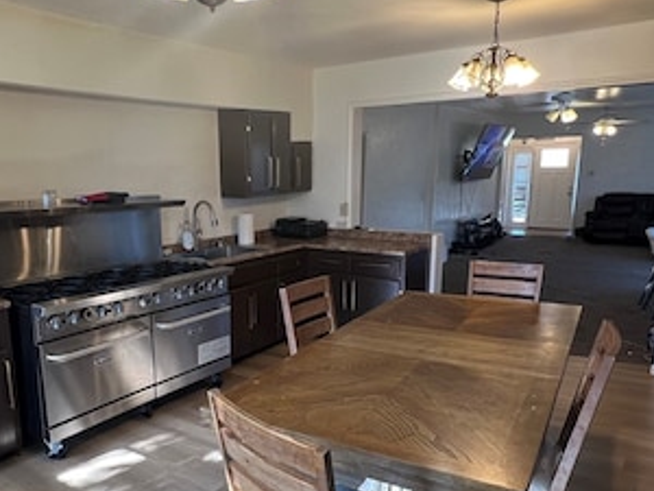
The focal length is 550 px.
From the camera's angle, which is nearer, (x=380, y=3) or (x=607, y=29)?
(x=380, y=3)

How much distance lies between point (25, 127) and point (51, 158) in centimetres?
24

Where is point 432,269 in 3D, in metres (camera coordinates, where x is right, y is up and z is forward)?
(0.89, -0.24, 5.01)

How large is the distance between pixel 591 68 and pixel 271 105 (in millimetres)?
2394

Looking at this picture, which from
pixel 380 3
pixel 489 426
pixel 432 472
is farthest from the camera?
pixel 380 3

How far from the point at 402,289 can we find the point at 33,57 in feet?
9.87

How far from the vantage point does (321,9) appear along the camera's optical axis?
10.8ft

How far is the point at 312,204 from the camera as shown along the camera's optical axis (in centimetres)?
546

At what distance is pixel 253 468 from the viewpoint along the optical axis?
124 centimetres

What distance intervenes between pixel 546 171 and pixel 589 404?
11.1 metres

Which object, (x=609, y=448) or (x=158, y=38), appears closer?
(x=609, y=448)

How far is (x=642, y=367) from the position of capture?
13.9 feet

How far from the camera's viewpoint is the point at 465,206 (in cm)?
992

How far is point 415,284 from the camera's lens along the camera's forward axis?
479cm

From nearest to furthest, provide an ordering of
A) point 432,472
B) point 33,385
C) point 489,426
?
point 432,472
point 489,426
point 33,385

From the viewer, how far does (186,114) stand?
4314 millimetres

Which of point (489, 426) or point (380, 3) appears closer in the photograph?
point (489, 426)

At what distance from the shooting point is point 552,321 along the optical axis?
100 inches

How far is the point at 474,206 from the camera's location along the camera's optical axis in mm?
10503

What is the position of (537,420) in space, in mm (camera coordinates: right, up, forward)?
(569, -494, 1572)

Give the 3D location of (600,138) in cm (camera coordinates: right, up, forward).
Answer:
(495, 191, 1109)

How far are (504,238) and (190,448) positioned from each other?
30.8 feet

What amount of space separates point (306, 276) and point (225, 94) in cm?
163
